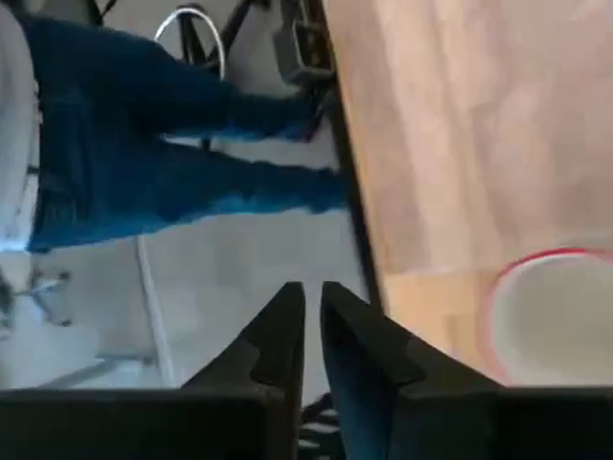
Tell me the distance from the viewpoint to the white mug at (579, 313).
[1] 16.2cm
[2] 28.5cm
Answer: [2] 28.5cm
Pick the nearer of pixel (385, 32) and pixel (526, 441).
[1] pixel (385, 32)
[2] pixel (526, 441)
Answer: [2] pixel (526, 441)
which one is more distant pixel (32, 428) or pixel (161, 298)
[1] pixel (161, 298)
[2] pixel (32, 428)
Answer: [1] pixel (161, 298)
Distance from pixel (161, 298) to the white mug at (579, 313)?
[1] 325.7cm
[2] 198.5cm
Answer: [2] 198.5cm
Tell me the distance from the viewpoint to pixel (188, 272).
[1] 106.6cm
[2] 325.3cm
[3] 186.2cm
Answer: [3] 186.2cm
